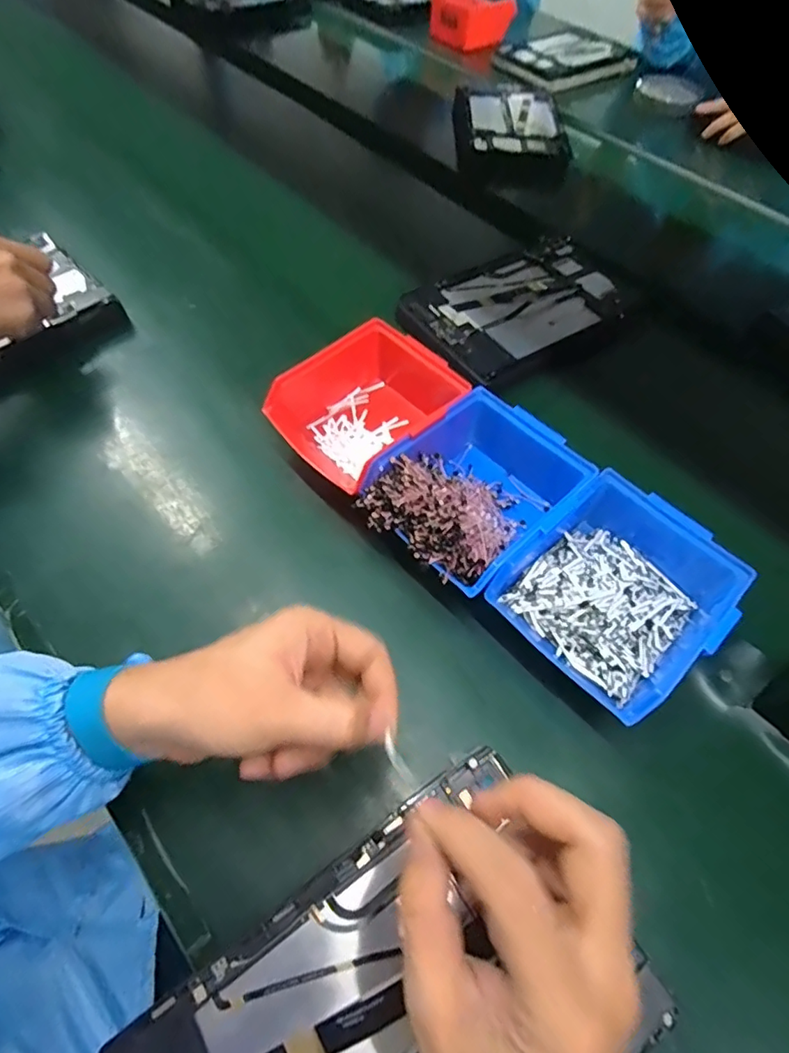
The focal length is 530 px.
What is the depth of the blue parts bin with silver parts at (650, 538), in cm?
37.8
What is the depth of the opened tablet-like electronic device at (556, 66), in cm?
98.8
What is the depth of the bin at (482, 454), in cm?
41.7
